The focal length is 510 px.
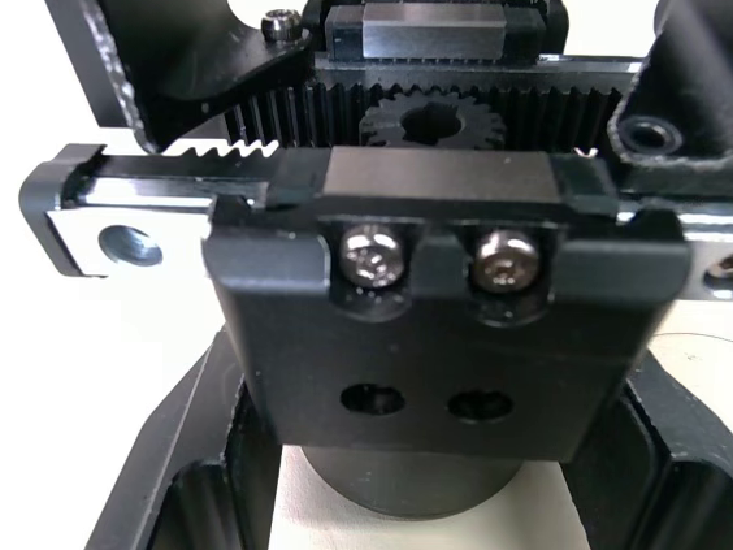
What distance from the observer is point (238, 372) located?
69 mm

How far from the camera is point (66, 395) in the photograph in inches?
4.05

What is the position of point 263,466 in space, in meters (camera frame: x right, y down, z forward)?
(-0.014, 0.026, 0.071)

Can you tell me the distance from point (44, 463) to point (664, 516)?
10.2 centimetres

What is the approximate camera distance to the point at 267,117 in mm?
68

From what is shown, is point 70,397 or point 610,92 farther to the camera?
point 70,397

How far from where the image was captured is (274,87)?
2.62 inches

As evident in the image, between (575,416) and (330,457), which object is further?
(330,457)

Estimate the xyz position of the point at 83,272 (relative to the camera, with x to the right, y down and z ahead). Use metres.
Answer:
(-0.035, 0.000, 0.062)

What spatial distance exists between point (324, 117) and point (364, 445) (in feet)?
0.14

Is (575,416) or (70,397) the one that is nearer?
(575,416)

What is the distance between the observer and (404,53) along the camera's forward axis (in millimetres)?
67

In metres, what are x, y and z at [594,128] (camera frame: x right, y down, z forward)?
(0.030, -0.019, 0.067)

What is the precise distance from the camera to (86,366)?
107mm

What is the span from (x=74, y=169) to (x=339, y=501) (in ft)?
0.23

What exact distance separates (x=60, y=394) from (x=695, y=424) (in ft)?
0.36

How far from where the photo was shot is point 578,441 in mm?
60

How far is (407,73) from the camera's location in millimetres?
66

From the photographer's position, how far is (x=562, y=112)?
67mm

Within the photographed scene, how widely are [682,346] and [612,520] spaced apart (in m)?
0.06

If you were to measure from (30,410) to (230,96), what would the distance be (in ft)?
0.26
